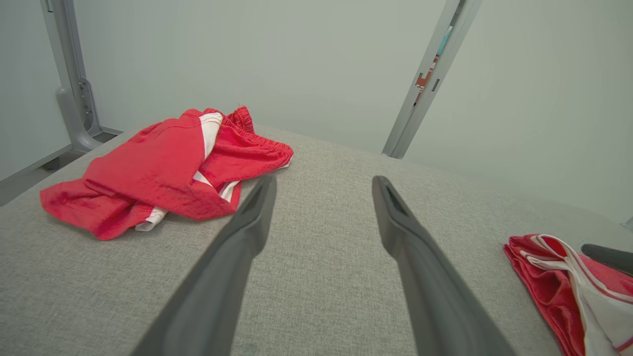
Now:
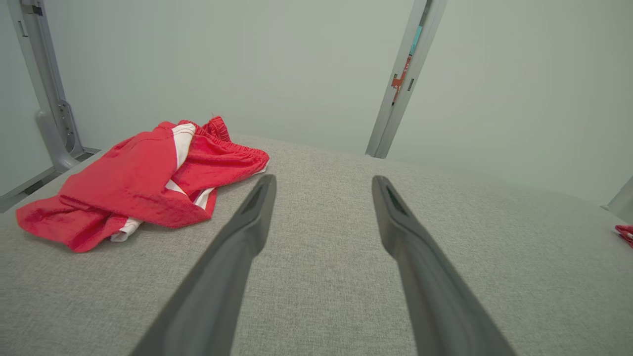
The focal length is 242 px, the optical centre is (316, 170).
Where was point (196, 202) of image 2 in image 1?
[221, 195]
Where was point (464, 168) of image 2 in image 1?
[482, 175]
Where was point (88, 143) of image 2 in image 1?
[105, 123]
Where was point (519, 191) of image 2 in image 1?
[542, 204]
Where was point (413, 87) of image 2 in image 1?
[437, 87]
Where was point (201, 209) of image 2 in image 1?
[226, 202]
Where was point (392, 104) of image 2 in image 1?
[414, 104]
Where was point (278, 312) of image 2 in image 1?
[305, 317]
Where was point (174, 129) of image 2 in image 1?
[201, 118]
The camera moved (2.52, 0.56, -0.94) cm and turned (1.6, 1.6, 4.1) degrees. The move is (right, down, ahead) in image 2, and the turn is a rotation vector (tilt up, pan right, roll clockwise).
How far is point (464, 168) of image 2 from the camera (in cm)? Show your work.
Same point in image 1: (482, 175)
Lens distortion: small
Corrected for the turn = (482, 175) rotated by (-1.6, -1.6, -4.1) degrees = (472, 170)
Shift in x = 472 − 464 = 8 px, too small to triangulate
Estimated depth ≈ 82.6 cm
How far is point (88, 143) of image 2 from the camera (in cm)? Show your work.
Same point in image 1: (105, 123)
Lens distortion: too large to triangulate
Estimated depth ≈ 80.1 cm
